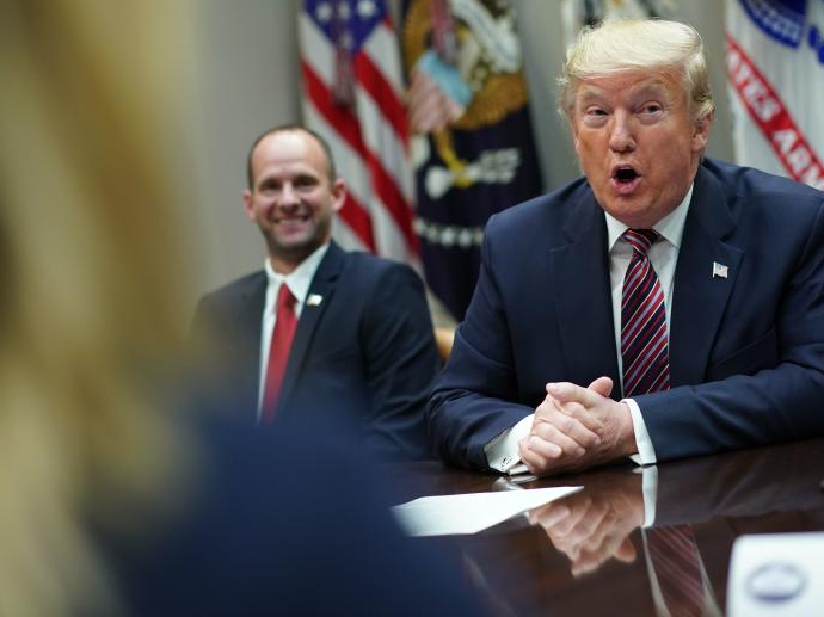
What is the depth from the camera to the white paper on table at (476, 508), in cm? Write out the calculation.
Edges: (392, 508), (575, 493)
Actual size across the line of sight ≈ 25.9 cm
Size in pixels = √((575 - 392)² + (508 - 493)²) = 184 px
Focal length ≈ 1280 px
Depth = focal length × actual size / size in pixels = 1280 × 25.9 / 184 = 180.2 cm
